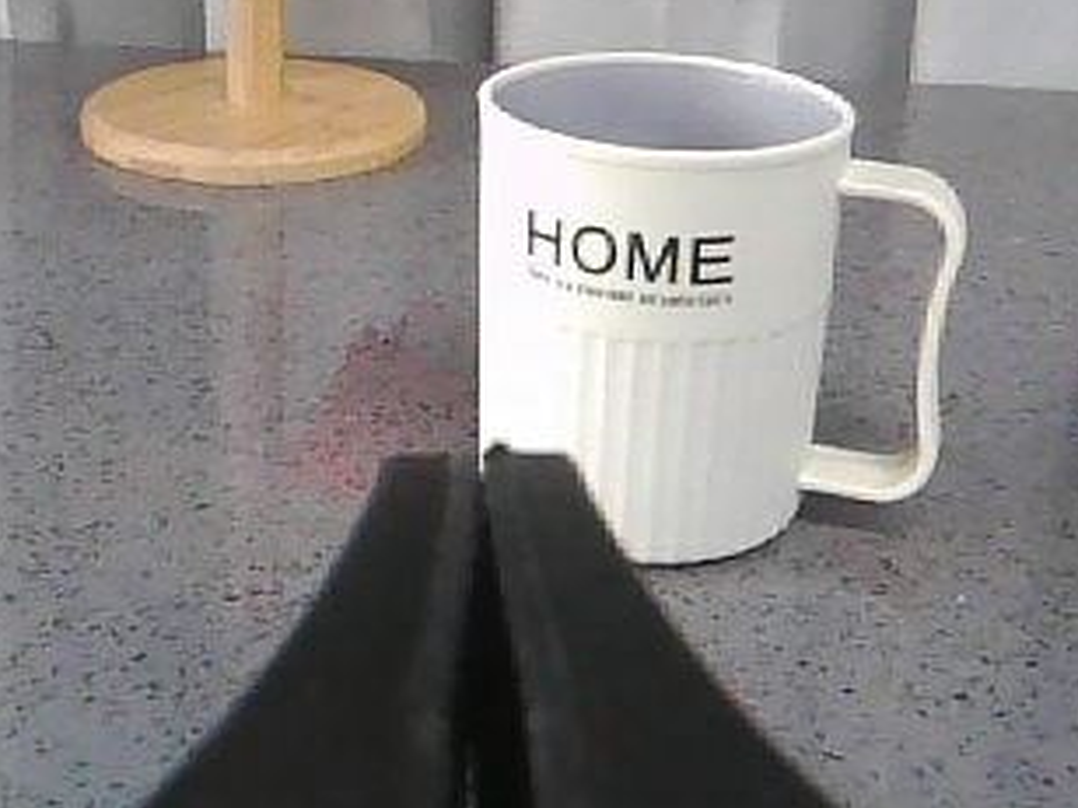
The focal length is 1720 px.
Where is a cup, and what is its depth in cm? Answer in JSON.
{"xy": [666, 187], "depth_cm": 34.5}
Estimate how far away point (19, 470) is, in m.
0.41
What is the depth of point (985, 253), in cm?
56.6
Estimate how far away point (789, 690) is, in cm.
33.7
